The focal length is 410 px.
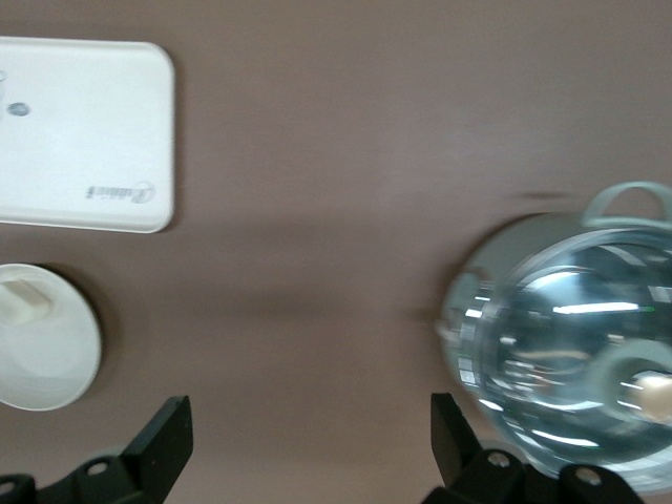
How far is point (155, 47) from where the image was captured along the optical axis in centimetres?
46.4

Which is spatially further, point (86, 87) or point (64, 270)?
point (64, 270)

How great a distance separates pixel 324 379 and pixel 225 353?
0.133 meters

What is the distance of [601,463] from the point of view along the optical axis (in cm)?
38.3

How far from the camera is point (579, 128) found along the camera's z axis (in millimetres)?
442

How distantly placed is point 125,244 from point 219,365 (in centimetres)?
19.7

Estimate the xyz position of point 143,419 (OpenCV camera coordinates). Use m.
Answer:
(-0.267, 0.227, 0.551)

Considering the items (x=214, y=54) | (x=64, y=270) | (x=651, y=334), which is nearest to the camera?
(x=651, y=334)

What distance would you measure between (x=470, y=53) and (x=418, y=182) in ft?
0.489

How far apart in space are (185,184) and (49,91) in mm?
196

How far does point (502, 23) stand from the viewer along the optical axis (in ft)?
1.419

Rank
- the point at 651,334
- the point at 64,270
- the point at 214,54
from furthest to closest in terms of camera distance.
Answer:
1. the point at 64,270
2. the point at 214,54
3. the point at 651,334

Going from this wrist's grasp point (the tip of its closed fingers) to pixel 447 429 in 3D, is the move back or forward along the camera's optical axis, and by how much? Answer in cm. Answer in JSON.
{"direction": "back", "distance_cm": 4.2}

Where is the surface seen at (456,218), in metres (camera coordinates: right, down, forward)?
(0.136, -0.040, 0.470)

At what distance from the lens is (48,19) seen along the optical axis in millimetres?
474

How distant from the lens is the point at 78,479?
0.099m

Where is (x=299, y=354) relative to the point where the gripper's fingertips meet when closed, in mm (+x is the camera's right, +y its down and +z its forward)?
(-38, 68, 351)

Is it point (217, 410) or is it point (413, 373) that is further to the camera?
point (217, 410)

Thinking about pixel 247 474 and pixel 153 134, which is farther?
pixel 247 474

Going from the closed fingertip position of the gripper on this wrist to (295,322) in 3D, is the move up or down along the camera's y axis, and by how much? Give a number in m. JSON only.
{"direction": "down", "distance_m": 0.027}

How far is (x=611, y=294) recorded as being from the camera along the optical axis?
0.420 meters

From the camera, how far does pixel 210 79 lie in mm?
469

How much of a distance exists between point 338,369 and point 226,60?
393 mm

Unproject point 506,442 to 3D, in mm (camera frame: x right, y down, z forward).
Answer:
(158, 178, 380)

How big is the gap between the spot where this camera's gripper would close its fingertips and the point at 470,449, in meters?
0.070

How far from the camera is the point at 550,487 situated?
99mm

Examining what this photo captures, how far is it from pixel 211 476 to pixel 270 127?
0.471 metres
